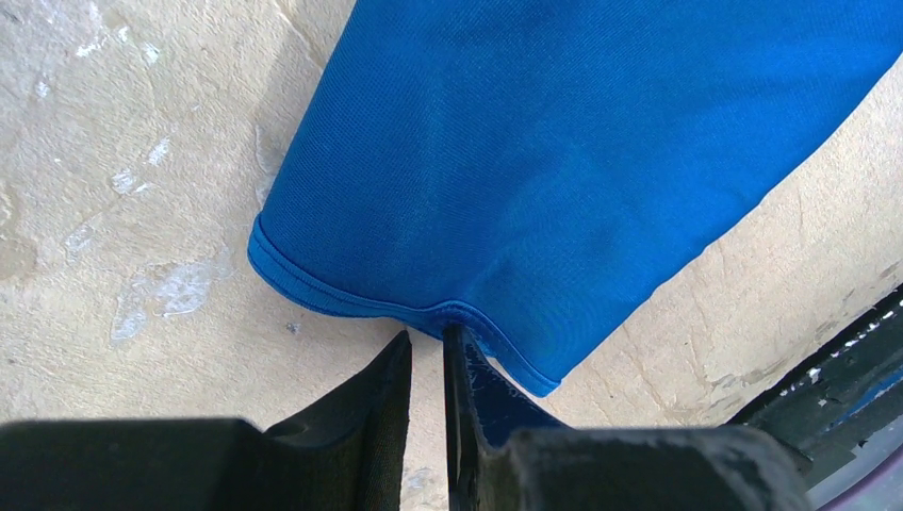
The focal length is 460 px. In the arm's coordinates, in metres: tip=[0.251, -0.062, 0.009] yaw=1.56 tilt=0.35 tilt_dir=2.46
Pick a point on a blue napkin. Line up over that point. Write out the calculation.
Blue napkin: pixel (540, 143)
Going straight down, the gripper lands at: (434, 337)
Gap right in the image ≈ 0.029 m
Gap up in the image ≈ 0.062 m
Image right, in the arm's axes = (cos(yaw), sin(yaw)) = (cos(1.56), sin(1.56)) = (0.011, 1.000)
Image up, in the arm's axes = (-sin(yaw), cos(yaw)) = (-1.000, 0.011)
Move = gap right * image right + gap up * image up = 0.029 * (0.011, 1.000) + 0.062 * (-1.000, 0.011) = (-0.062, 0.030) m
New position = tip + move = (0.251, -0.062) + (-0.062, 0.030) = (0.189, -0.032) m
Length of the move = sqrt((-0.062)^2 + 0.030^2) = 0.069 m
Already lined up (within 0.02 m)? 0.069 >= 0.02, so no
